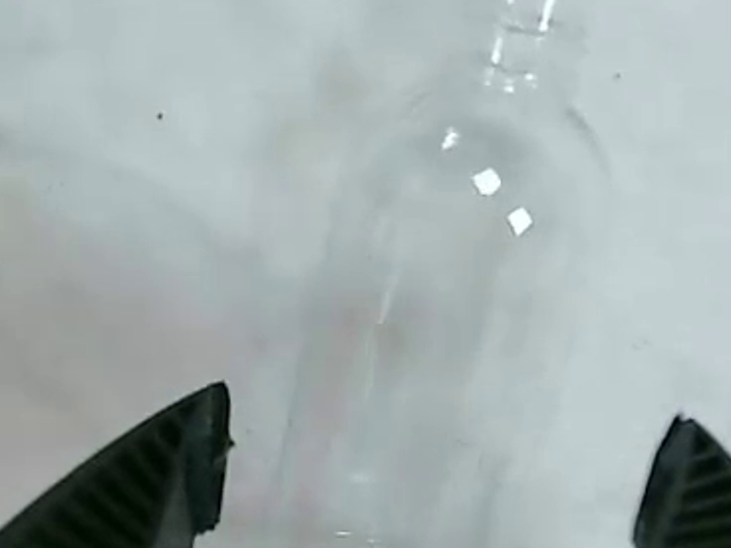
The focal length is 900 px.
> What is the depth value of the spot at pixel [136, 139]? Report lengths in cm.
16.6 centimeters
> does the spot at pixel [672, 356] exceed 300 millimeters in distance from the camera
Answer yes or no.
No
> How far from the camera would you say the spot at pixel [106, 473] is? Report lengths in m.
0.111 meters
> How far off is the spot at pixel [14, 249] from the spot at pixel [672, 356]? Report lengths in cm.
12.7 centimeters
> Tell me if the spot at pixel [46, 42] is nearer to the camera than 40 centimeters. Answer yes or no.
Yes
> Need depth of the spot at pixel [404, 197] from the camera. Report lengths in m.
0.167 meters
